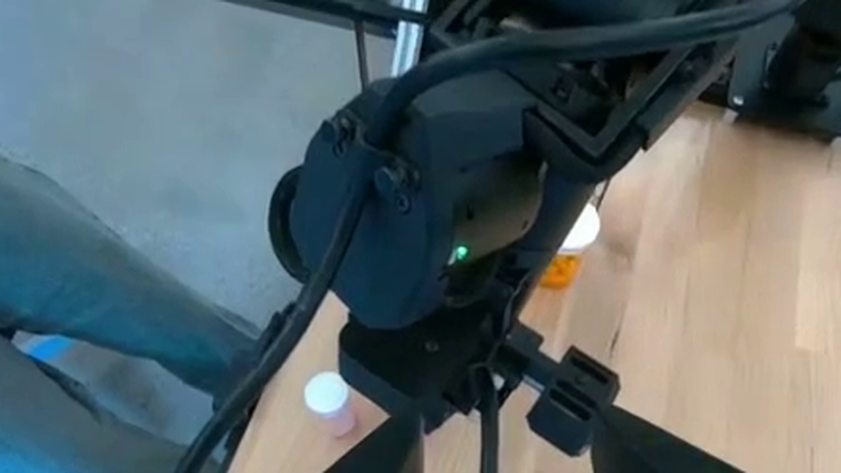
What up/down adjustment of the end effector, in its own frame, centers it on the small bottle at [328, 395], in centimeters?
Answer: down: 11.4
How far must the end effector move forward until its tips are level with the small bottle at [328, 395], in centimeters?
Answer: 24.1
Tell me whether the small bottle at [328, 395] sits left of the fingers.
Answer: yep
